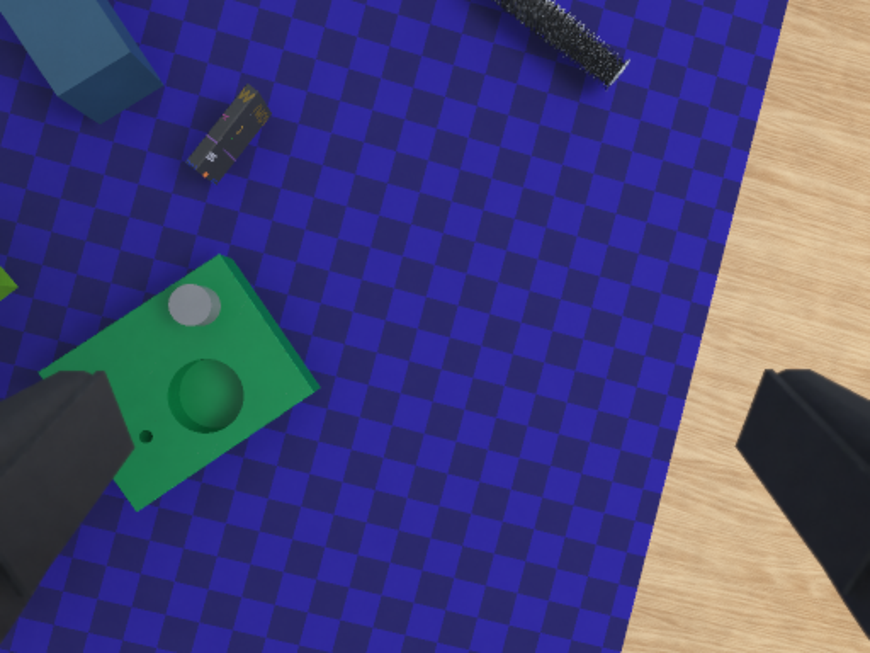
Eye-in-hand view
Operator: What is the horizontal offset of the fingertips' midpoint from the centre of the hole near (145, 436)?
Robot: 150 mm.
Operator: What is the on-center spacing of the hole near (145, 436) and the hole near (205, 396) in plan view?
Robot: 38 mm.
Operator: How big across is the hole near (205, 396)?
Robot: 40 mm.
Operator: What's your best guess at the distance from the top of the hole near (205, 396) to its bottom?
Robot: 15 mm.
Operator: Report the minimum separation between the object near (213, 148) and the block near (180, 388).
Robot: 43 mm.
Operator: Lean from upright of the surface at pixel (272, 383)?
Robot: 90°.
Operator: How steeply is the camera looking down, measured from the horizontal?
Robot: 87°.
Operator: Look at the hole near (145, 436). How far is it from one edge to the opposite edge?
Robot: 7 mm.
